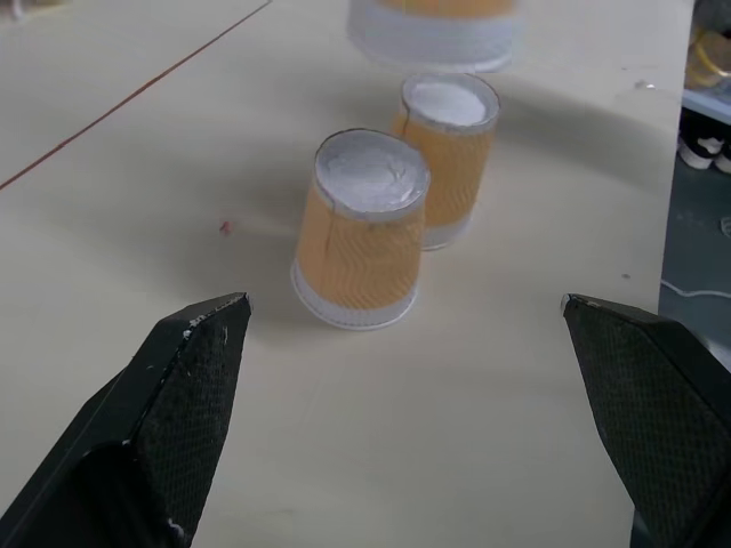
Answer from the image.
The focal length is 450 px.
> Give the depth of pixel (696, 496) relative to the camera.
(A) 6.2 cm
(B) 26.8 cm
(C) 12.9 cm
A
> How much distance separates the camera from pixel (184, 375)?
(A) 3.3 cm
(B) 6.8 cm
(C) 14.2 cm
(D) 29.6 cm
B
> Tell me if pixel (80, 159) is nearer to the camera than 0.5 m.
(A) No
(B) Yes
B
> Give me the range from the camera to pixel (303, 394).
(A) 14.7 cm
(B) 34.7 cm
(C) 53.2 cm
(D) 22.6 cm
D
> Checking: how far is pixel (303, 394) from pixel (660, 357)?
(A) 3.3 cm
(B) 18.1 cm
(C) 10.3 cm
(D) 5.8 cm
B
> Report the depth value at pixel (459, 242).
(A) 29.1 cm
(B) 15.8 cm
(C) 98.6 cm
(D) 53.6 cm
A
